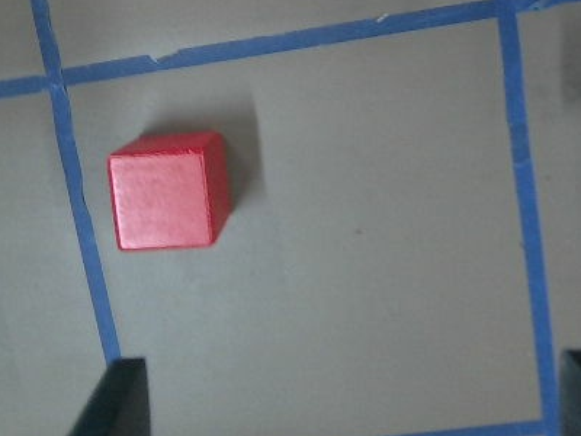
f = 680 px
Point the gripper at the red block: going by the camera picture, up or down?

Up

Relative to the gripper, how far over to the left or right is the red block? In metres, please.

Left 0.075 m

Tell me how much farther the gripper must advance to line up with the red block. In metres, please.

Approx. 0.169 m

